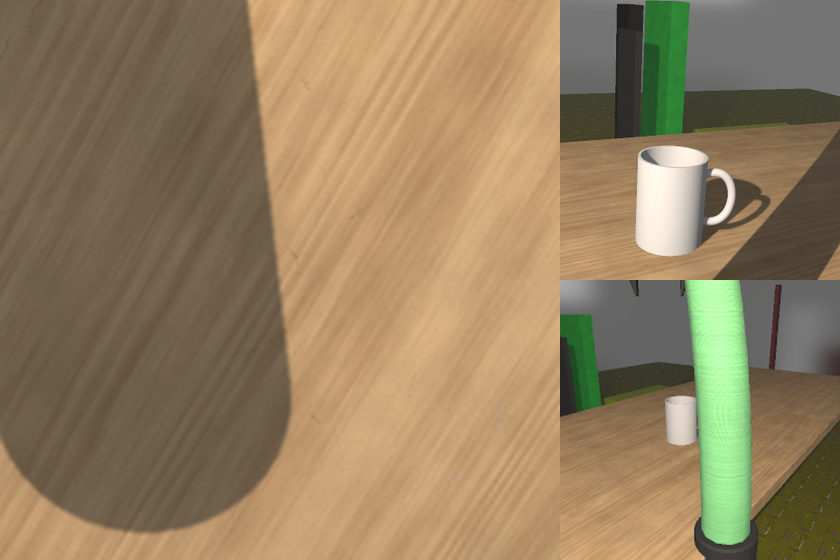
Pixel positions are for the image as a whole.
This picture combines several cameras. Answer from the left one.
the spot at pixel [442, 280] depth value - 18.5 inches
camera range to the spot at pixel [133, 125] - 18.0 inches
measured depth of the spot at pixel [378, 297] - 18.6 inches
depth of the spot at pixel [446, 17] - 17.5 inches
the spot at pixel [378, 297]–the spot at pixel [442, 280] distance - 0.8 inches
